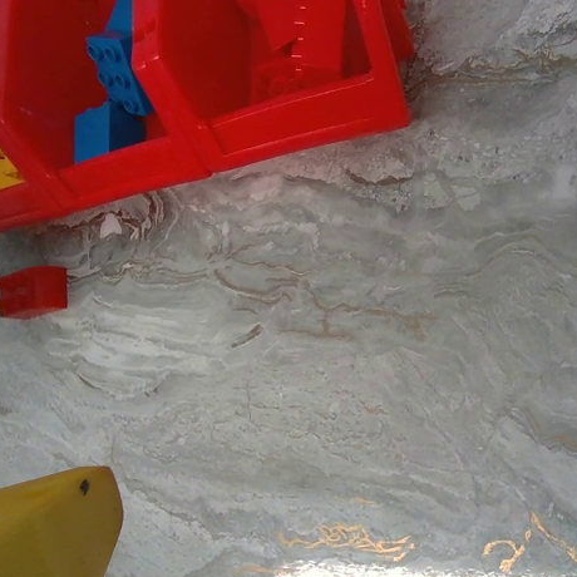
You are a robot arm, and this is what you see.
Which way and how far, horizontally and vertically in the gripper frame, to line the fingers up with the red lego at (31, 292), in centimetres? 23 cm left / 7 cm down.
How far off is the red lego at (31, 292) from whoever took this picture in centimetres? About 34 cm.
